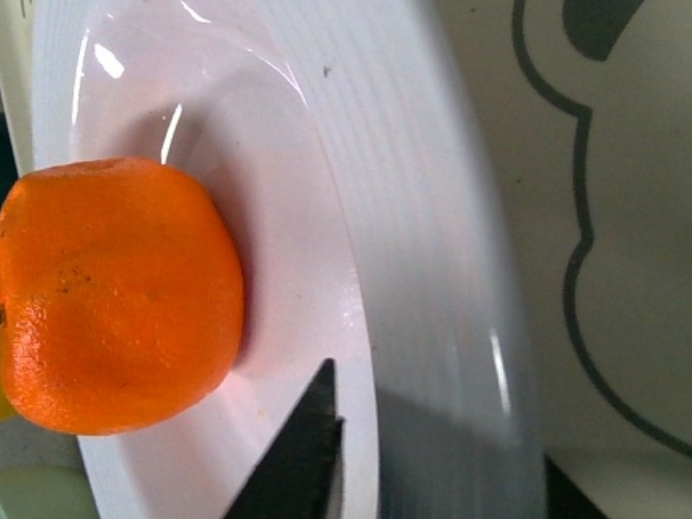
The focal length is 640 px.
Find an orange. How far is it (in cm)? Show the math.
Position in the image: (115, 270)
Opposite edges: (103, 159), (133, 428)
Apparent size = √((133 - 103)² + (428 - 159)²) = 271 px
Real size ≈ 6.7 cm
Distance from the camera = focal length × real size / apparent size = 640 × 6.7 / 271 = 15.8 cm
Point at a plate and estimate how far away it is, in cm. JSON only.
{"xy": [240, 32], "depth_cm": 14.0}
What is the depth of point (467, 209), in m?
0.068
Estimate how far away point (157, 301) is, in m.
0.150
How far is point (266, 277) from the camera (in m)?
0.163
